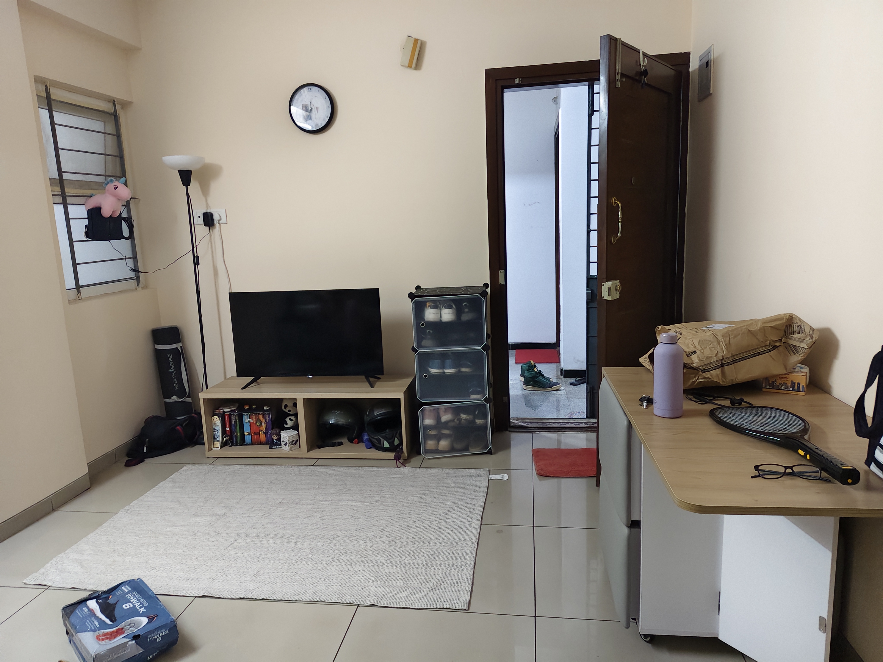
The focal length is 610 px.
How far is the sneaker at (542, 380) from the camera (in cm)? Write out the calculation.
Edge pixels: (522, 383), (561, 386)
Real span across the line of sight ≈ 30.2 cm
Apparent span = sqrt((561 - 522)^2 + (386 - 383)^2) = 39 px
Depth = focal length * real span / apparent span = 610 * 30.2 / 39 = 472.4 cm
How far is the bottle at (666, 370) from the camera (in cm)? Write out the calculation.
Edge pixels: (668, 332), (668, 417)
Real span across the line of sight ≈ 23.2 cm
Apparent span = 417 - 332 = 85 px
Depth = focal length * real span / apparent span = 610 * 23.2 / 85 = 166.5 cm
